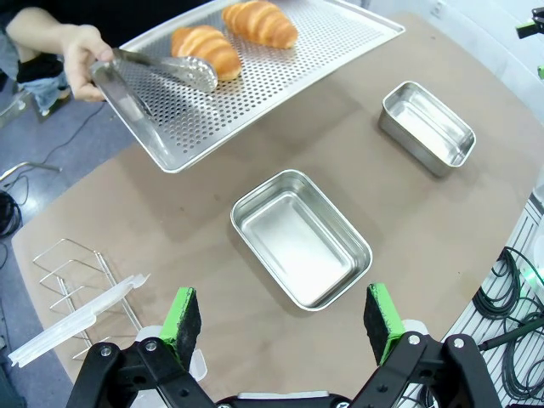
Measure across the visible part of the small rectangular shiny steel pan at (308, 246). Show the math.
Physical size ≈ 13.0 cm
Opposite edges: (266, 268), (335, 208)
Apparent size = sqrt((335 - 266)^2 + (268 - 208)^2) = 91 px
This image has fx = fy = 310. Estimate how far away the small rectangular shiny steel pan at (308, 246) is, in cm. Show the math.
Distance = focal length * physical size / apparent size = 310 * 13.0 / 91 = 44.3 cm
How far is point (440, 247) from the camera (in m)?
0.459
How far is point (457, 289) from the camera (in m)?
0.432
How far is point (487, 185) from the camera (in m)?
0.514
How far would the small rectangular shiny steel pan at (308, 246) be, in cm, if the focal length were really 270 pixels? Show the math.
Distance = focal length * physical size / apparent size = 270 * 13.0 / 91 = 38.6 cm
